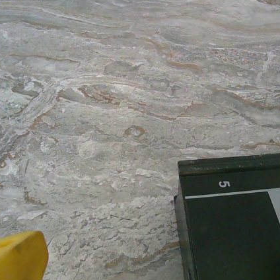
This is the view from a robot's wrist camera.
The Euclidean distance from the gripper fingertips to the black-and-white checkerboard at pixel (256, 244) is four centimetres.
